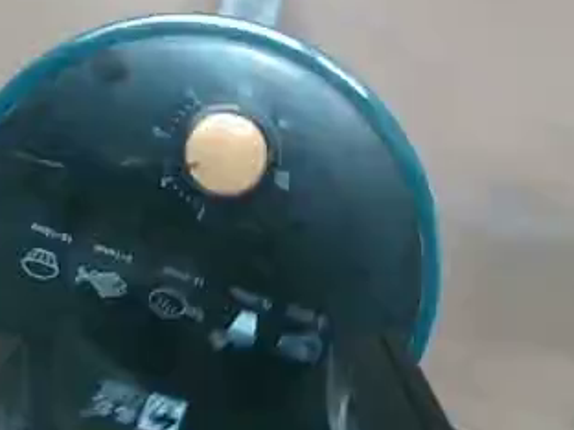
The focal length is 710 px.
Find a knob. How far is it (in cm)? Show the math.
Position in the image: (225, 144)
Endpoints: (184, 154), (267, 154)
Apparent span = 267 - 184 = 83 px
Physical span ≈ 3.1 cm
Distance from the camera = focal length · physical span / apparent span = 710 · 3.1 / 83 = 26.5 cm
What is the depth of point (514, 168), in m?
0.552
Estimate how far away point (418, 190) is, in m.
0.291
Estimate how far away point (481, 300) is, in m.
0.560
